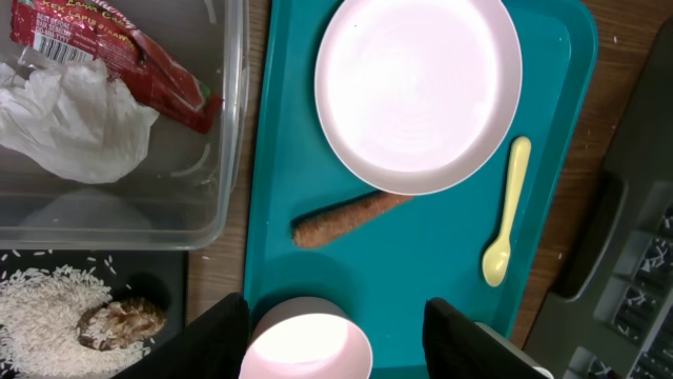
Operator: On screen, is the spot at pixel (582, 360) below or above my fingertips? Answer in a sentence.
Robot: The spot at pixel (582, 360) appears below the fingertips in the image.
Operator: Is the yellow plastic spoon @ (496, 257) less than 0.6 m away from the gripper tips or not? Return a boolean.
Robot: True
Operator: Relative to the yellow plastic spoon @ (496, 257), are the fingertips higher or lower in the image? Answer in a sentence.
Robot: In the image, the fingertips appear lower than the yellow plastic spoon @ (496, 257).
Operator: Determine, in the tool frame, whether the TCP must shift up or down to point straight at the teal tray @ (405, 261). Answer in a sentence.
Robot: For pointing at the teal tray @ (405, 261), the required vertical shift in gripper coordinates is down.
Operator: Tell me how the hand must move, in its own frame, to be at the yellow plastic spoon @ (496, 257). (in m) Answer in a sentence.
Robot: In the gripper frame, the offset from the fingertips to the yellow plastic spoon @ (496, 257) is 0.170 m right, 0.152 m down and 0.224 m forward.
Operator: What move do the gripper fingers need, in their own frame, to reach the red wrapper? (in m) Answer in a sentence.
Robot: Expressed in the hand's own frame, the displacement to the red wrapper is 0.172 m left, 0.068 m up and 0.177 m forward.
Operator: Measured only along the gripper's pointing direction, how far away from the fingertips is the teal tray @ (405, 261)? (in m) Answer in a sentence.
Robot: Moving straight along its axis, the tool tip reaches the level of the teal tray after 0.212 m.
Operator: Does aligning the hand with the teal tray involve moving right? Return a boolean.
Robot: True
